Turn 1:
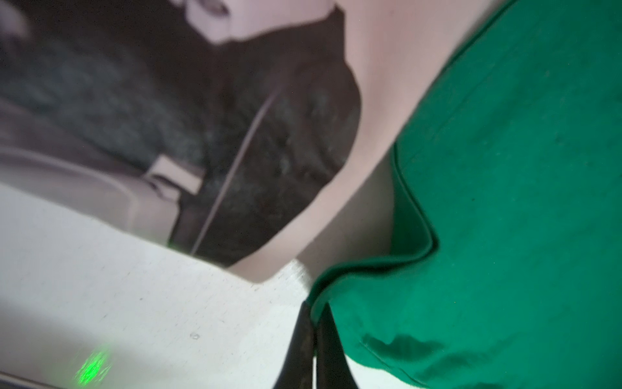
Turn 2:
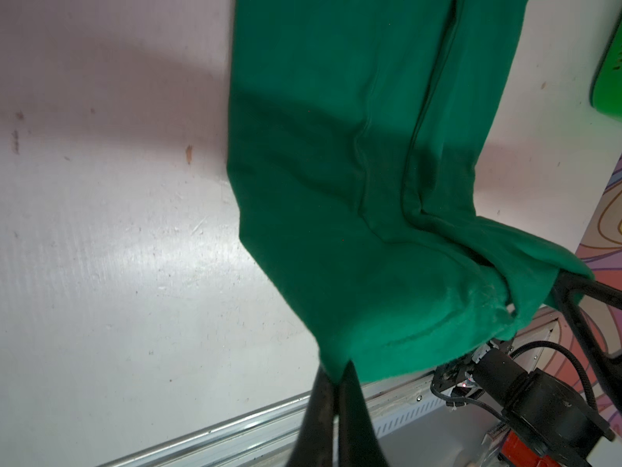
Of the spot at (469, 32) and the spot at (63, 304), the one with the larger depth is the spot at (469, 32).
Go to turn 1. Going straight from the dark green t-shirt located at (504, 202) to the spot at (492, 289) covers 0.06 m.
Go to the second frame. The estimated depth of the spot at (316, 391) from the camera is 0.08 m.
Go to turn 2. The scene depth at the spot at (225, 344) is 0.21 m.
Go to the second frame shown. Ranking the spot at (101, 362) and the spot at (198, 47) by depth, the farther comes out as the spot at (101, 362).
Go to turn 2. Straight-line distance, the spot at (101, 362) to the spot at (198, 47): 0.19 m.
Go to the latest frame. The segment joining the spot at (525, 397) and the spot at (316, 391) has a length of 0.40 m.
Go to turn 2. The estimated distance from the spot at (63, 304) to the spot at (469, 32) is 0.32 m.
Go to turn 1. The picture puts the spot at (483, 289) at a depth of 0.13 m.
